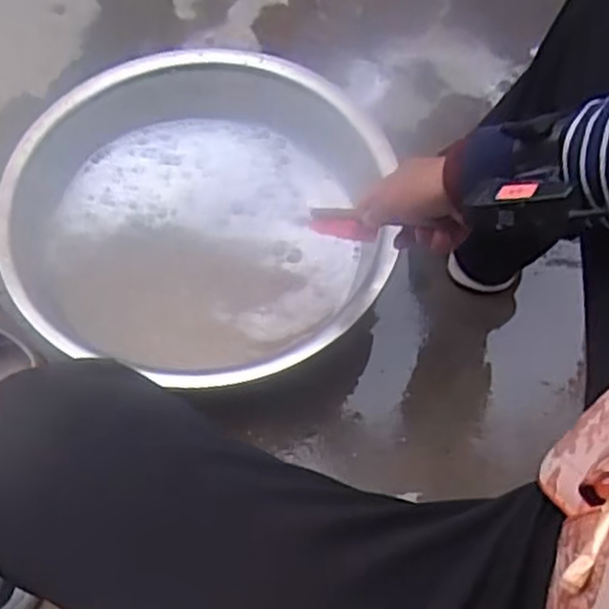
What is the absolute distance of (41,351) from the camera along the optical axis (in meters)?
0.780

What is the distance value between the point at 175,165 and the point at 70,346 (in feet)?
1.026

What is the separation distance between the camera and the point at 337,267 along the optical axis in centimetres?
91.8

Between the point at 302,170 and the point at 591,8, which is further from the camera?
the point at 302,170

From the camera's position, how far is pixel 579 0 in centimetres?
63.4

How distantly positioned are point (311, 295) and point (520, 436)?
28.8 centimetres

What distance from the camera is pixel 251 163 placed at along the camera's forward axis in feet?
3.249

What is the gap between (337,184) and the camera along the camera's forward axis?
0.988 m

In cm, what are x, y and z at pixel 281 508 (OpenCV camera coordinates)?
(-1.3, 11.3, 39.9)

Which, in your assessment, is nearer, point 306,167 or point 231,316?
point 231,316

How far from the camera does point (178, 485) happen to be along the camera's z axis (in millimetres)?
392

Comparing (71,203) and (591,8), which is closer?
(591,8)

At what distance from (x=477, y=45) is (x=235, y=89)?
41.6cm

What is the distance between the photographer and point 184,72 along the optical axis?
0.966 metres

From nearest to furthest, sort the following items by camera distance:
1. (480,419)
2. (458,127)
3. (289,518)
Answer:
(289,518)
(480,419)
(458,127)

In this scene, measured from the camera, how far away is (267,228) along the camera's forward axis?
943 millimetres

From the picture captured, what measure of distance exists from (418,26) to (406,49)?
0.050 metres

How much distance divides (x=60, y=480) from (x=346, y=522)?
0.527ft

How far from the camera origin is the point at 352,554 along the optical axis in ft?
1.295

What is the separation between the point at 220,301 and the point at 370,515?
0.498 meters

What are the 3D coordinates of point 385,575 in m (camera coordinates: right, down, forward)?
(0.044, 0.148, 0.394)

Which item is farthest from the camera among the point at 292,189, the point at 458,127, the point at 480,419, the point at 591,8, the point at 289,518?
the point at 458,127

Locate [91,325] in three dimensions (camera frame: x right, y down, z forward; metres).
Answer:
(-0.241, 0.023, 0.814)
